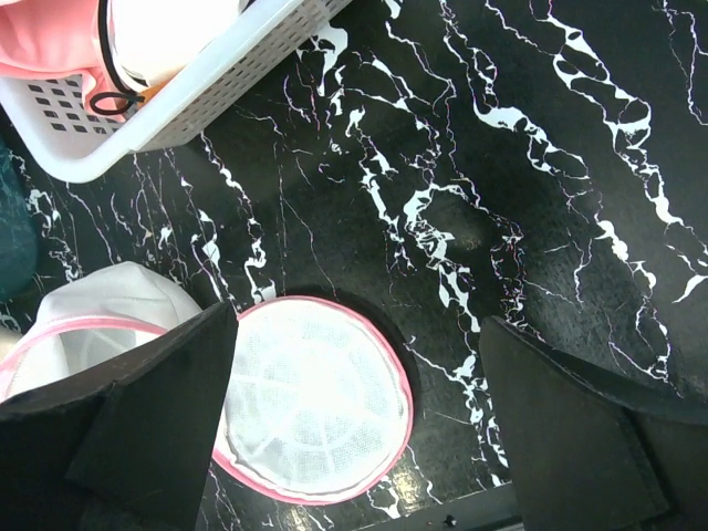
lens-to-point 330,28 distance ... 318 mm
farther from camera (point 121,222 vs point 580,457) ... point 121,222
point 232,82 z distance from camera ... 277 mm
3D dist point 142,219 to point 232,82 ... 166 mm
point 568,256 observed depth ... 286 mm
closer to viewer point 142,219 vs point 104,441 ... point 104,441
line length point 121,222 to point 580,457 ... 402 mm
